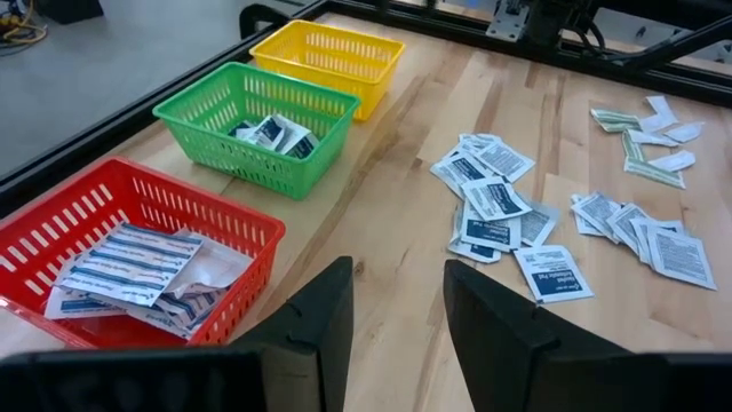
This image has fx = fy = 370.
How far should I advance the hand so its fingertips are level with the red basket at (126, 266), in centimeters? ~11.0 centimeters
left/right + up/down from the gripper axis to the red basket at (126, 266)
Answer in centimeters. left by 16.5 centimeters; down by 5.8 centimeters
